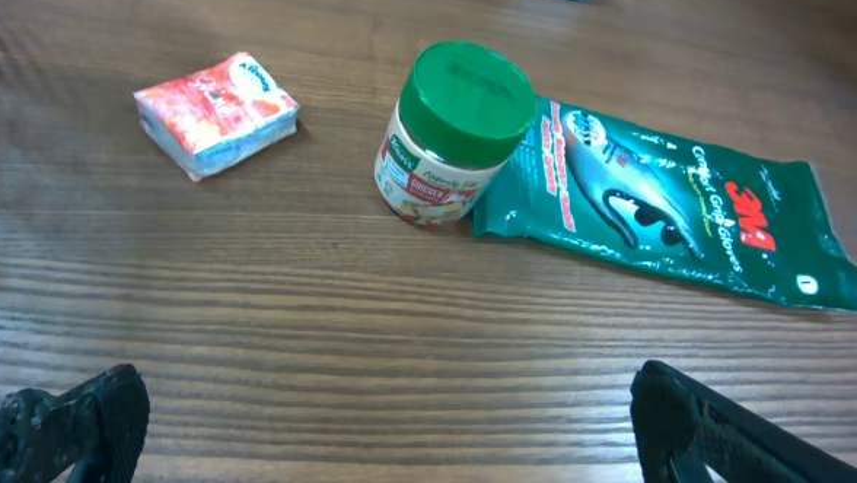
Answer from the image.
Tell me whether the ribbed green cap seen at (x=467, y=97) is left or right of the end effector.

I'm going with right.

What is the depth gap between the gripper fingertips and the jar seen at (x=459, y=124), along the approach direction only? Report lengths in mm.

I'd say 143 mm.

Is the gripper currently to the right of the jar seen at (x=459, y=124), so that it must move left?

No

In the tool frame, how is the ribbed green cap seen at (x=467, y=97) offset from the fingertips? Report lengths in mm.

It's 36 mm to the right, 26 mm up and 159 mm forward in the gripper's frame.

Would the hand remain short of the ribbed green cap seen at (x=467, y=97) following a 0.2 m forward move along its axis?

No

